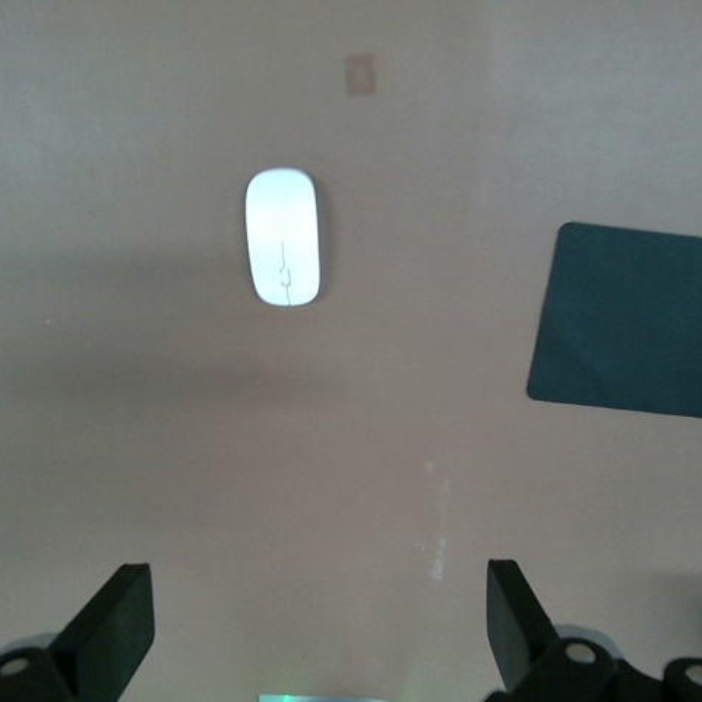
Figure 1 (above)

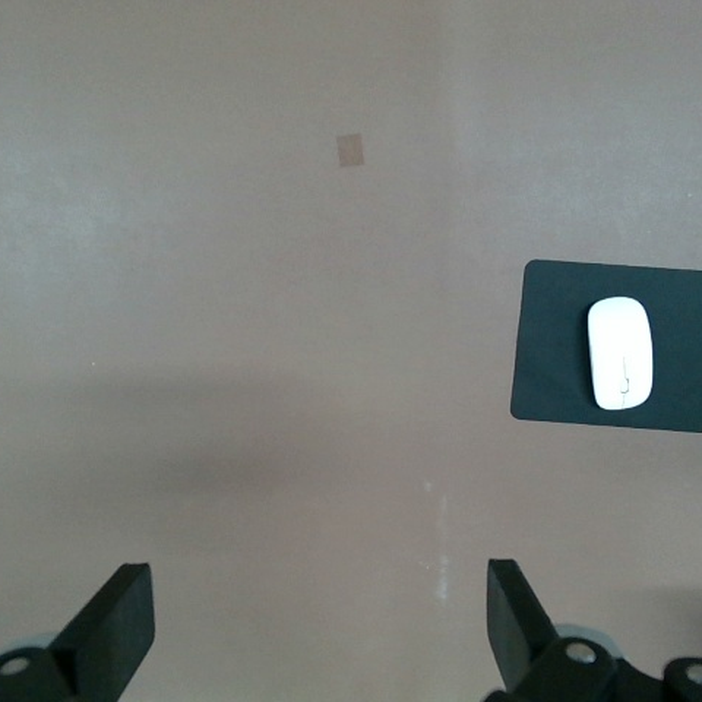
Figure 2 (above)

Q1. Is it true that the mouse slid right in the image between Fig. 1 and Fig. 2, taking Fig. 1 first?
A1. yes

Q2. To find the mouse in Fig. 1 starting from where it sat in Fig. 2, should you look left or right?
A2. left

